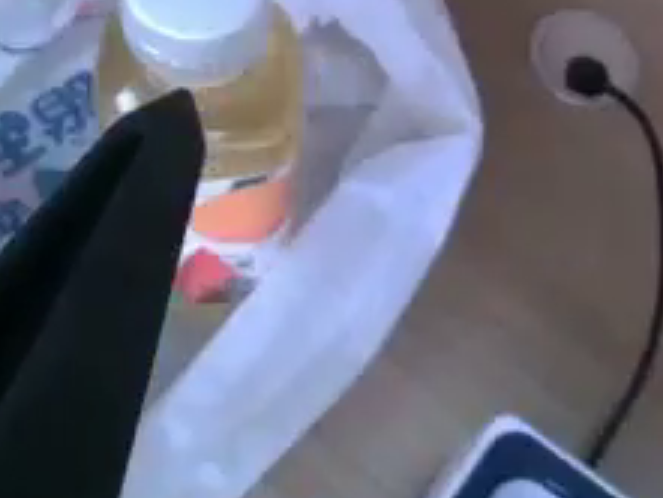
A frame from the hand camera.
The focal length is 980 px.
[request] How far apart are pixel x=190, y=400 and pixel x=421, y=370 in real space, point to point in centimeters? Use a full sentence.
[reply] The 3D distance between pixel x=190, y=400 and pixel x=421, y=370 comes to 10.7cm.
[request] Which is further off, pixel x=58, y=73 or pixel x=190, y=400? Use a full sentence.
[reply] Of pixel x=58, y=73 and pixel x=190, y=400, the more remote from the camera is pixel x=58, y=73.
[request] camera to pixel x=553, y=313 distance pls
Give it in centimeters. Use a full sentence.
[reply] Pixel x=553, y=313 is at a depth of 42.1cm.
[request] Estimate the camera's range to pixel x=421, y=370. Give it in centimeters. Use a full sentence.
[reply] The estimated depth of pixel x=421, y=370 from the camera is 40.6cm.
